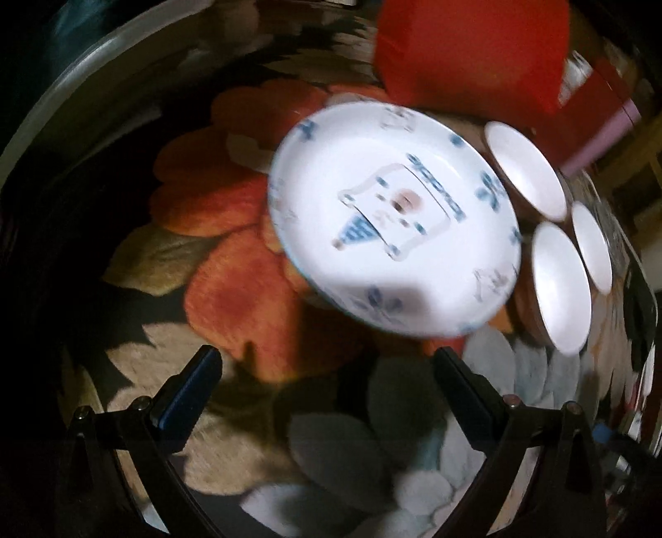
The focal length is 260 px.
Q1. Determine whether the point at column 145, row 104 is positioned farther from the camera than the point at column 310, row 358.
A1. Yes

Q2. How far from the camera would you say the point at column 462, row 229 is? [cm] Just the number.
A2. 18.4

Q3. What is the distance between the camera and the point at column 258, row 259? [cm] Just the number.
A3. 16.4

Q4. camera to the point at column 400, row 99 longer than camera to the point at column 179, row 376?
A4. Yes

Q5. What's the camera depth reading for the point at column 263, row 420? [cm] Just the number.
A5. 13.6

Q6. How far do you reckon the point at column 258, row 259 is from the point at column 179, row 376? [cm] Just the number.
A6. 9.8

